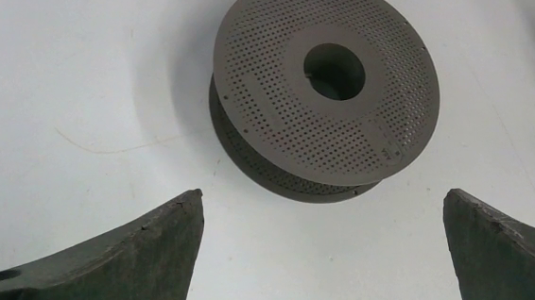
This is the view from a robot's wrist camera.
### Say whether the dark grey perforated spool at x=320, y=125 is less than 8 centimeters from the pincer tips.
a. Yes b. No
b

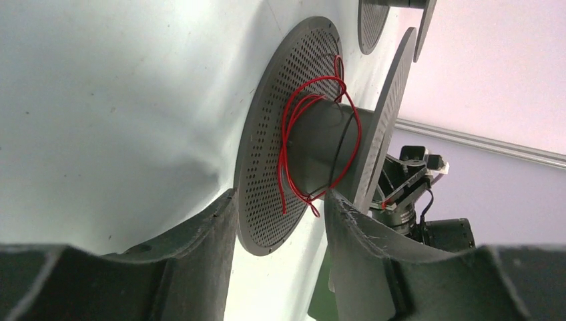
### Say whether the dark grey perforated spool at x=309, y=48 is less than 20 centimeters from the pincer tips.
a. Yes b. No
a

